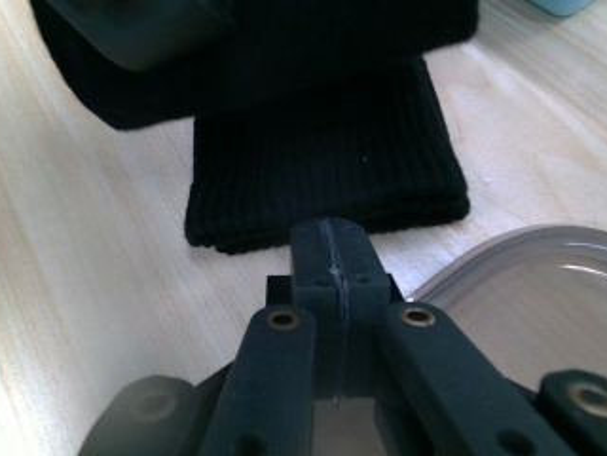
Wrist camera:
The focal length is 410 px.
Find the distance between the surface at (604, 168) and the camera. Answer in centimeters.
It's roughly 12 cm from the lens.
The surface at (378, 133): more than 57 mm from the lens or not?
Yes.
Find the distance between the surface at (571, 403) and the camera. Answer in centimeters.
I'd estimate 5 cm.
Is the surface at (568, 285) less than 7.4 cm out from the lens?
No.
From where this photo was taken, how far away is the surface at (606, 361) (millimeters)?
Depth: 100 mm.
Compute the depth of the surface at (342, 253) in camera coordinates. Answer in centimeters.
Roughly 9 cm.
